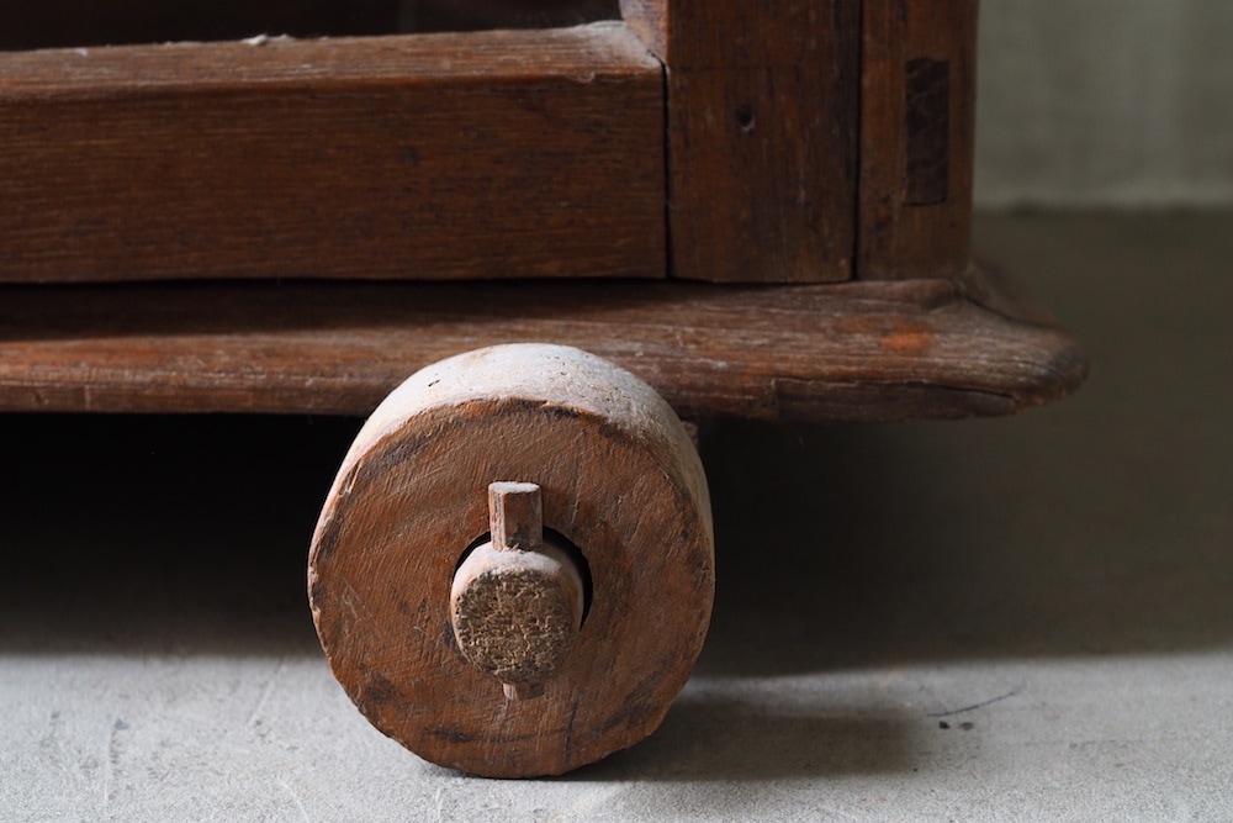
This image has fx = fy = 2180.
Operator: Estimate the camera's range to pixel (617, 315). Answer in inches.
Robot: Approximately 27.6 inches.
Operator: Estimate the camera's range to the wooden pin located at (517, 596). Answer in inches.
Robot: Approximately 23.0 inches.
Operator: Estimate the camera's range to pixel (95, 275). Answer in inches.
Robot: Approximately 27.8 inches.
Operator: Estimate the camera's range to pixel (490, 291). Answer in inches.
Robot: Approximately 28.2 inches.
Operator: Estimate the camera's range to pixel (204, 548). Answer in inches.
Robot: Approximately 31.4 inches.
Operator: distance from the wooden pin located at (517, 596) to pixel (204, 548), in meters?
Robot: Estimated: 0.247 meters.
